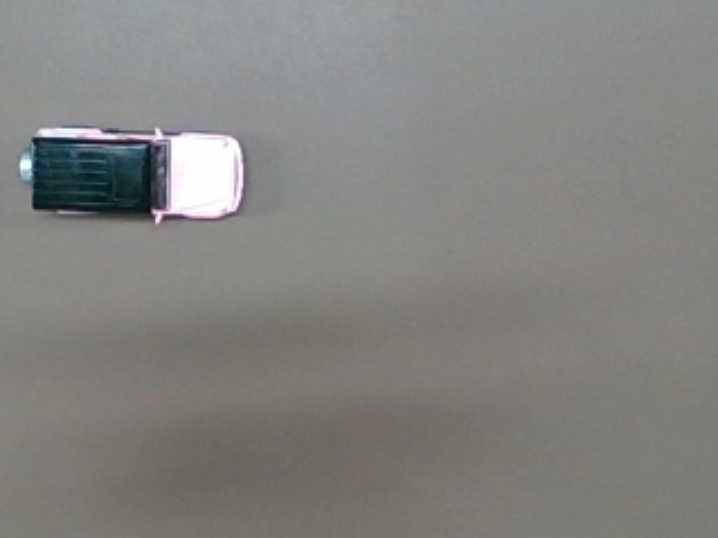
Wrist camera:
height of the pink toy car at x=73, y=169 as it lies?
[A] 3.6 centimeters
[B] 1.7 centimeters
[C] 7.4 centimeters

[A]

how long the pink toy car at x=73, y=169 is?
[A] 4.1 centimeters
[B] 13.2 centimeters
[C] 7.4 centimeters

[B]

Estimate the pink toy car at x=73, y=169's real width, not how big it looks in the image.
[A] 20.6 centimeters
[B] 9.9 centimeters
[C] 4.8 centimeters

[C]

